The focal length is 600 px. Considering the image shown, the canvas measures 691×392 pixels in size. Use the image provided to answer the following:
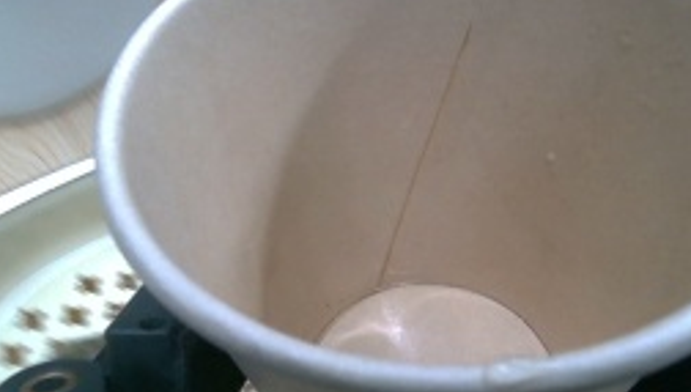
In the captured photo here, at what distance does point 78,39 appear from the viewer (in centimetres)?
33.2

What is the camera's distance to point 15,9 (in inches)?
11.55

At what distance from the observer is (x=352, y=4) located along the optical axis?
92 millimetres

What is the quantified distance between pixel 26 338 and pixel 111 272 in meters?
0.029

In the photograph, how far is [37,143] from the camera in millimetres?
341

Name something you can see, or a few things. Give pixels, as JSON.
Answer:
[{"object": "small tan paper cup", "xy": [451, 228]}]

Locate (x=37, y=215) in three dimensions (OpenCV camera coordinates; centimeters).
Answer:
(-8.3, 0.5, 16.4)

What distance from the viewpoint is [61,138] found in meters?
0.350

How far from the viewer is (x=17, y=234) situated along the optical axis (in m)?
0.161

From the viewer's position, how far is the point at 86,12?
32.3cm

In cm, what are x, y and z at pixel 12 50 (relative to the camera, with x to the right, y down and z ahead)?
(-16.8, -7.3, 31.0)

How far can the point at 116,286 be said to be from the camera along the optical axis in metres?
0.178
